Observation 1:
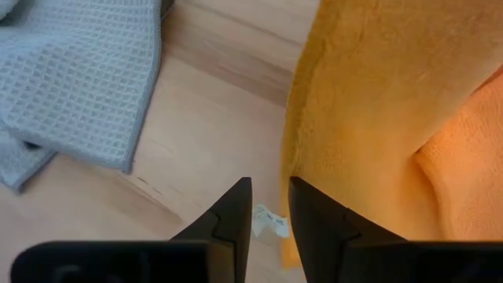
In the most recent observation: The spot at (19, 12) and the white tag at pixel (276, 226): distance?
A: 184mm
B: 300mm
B
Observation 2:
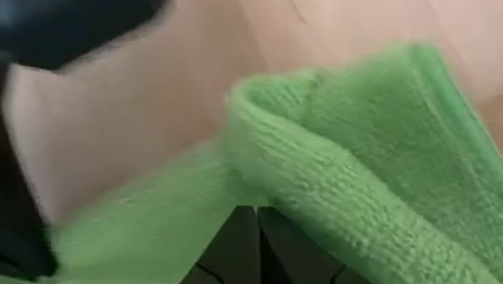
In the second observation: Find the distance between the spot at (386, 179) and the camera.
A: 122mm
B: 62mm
A
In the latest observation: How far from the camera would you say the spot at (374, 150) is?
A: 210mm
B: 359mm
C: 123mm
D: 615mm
C
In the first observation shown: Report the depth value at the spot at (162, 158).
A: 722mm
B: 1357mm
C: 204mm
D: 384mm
C
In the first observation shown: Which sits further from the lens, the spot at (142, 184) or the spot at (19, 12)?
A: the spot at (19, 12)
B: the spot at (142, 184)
A
